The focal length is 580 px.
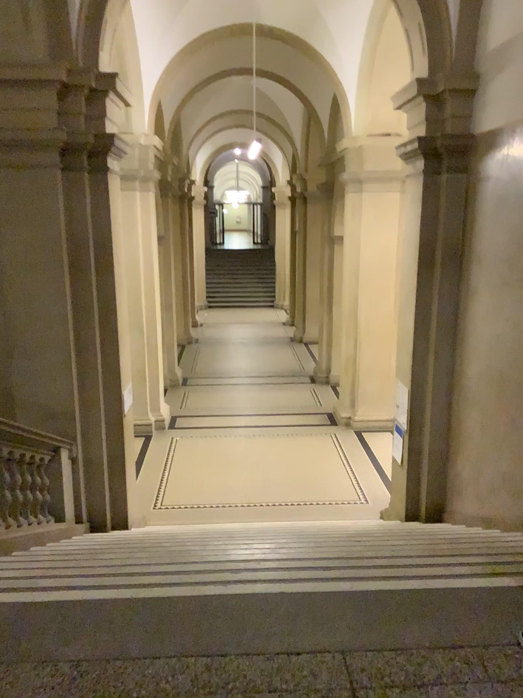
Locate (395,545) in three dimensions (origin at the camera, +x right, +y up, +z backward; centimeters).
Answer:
(70, -106, -300)

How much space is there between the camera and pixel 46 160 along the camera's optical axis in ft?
15.9

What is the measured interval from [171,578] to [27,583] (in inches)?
20.6

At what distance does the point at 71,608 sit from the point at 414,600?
1173 mm

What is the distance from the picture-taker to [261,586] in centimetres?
206

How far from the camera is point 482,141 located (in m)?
4.75

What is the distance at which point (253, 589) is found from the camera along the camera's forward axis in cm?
204

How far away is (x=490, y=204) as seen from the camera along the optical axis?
15.3 feet

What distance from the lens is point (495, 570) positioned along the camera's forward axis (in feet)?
7.62

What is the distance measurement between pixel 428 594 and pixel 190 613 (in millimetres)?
817

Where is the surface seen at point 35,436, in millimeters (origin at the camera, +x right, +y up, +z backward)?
(-1647, -695, -4215)

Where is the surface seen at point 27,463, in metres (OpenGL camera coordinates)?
(-1.70, -0.89, -4.20)

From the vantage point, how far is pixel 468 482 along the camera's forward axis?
493cm

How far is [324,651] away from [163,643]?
494 mm

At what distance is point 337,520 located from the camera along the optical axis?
4996mm

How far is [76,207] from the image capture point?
4973 mm

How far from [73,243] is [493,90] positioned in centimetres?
365
